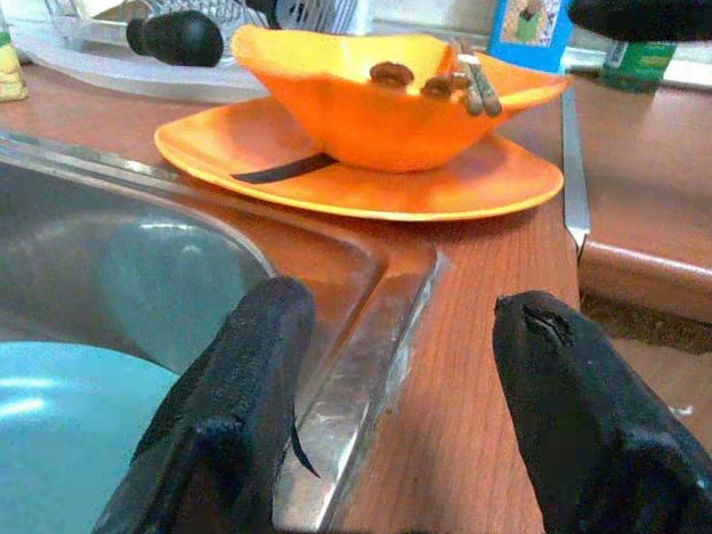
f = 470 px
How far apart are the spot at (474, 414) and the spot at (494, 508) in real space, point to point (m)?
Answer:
The straight-line distance between the spot at (474, 414) and the spot at (494, 508) is 0.030 meters.
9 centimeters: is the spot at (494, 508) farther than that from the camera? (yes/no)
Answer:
Yes.
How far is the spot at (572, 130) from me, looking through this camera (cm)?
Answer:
In this image, the depth of the spot at (572, 130) is roughly 42.0 centimeters.
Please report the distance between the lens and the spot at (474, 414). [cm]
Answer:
The z-distance from the camera to the spot at (474, 414) is 14.8 centimeters.
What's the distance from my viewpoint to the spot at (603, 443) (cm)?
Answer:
Relative to the camera, the spot at (603, 443) sits at a depth of 6.1 centimeters.
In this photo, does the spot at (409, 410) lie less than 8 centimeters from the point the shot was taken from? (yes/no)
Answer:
No.
